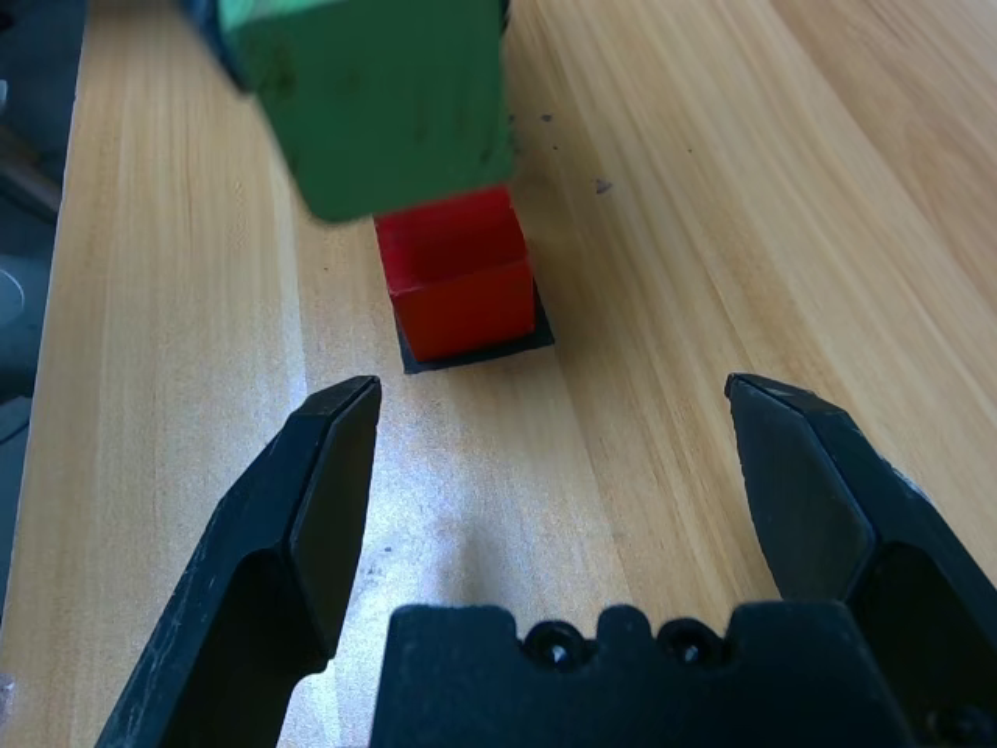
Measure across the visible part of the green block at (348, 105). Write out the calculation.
Physical size ≈ 4.1 cm
Endpoints: (265, 111), (503, 94)
Size in the image = sqrt((503 - 265)^2 + (111 - 94)^2) = 239 px
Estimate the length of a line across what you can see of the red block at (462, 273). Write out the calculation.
Physical size ≈ 3.9 cm
Endpoints: (389, 293), (528, 257)
Size in the image = sqrt((528 - 389)^2 + (293 - 257)^2) = 144 px
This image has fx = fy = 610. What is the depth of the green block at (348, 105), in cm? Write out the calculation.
Depth = focal length * physical size / size in the image = 610 * 4.1 / 239 = 10.5 cm
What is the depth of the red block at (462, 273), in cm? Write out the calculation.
Depth = focal length * physical size / size in the image = 610 * 3.9 / 144 = 16.5 cm
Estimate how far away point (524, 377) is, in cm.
19.3
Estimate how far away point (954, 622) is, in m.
0.069
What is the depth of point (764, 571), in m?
0.161
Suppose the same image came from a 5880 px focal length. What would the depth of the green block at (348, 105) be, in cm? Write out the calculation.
Depth = focal length * physical size / size in the image = 5880 * 4.1 / 239 = 100.9 cm
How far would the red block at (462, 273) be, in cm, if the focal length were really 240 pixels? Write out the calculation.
Depth = focal length * physical size / size in the image = 240 * 3.9 / 144 = 6.5 cm
